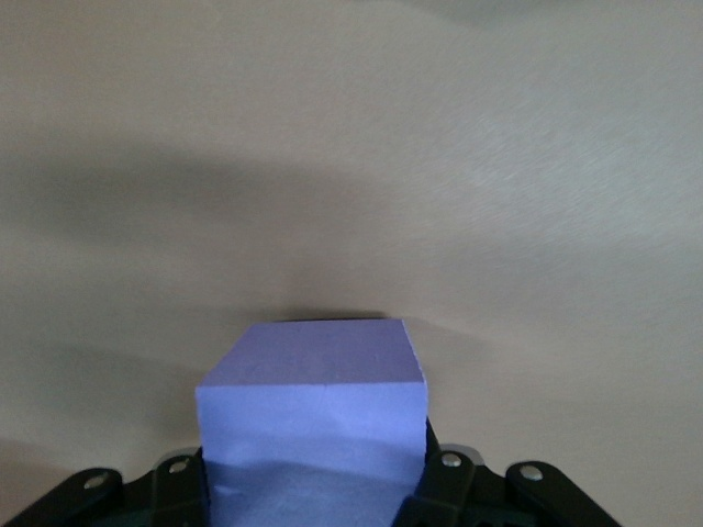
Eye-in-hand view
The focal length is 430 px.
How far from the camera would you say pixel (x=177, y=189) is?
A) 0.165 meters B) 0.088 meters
A
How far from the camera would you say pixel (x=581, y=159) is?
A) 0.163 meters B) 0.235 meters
A
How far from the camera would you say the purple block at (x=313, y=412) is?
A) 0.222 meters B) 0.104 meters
B
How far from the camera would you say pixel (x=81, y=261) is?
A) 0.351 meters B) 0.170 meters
B
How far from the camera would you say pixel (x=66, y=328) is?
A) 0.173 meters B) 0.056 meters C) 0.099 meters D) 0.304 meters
A
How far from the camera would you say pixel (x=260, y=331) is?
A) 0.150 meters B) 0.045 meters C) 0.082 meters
A
